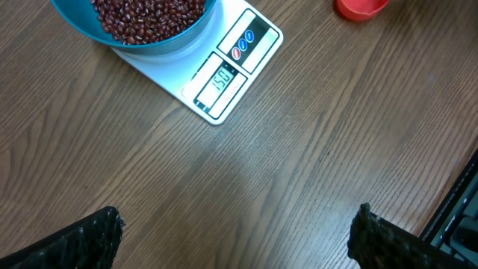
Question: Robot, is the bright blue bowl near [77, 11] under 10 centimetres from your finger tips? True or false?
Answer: False.

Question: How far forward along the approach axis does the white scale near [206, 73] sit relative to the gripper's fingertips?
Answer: 23.2 centimetres.

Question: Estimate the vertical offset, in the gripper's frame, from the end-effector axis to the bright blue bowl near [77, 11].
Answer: 7.8 centimetres up.

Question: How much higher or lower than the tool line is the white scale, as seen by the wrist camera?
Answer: 0.9 centimetres up.

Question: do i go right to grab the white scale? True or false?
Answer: False.

